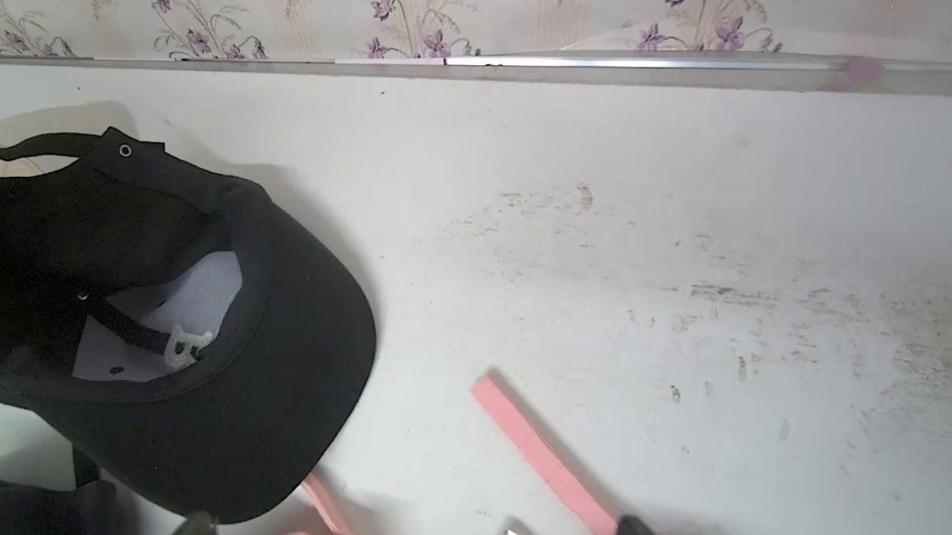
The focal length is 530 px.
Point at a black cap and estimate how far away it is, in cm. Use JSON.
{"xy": [217, 435], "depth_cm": 29.4}
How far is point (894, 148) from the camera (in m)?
0.340
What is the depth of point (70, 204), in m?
0.361
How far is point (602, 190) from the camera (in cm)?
36.8
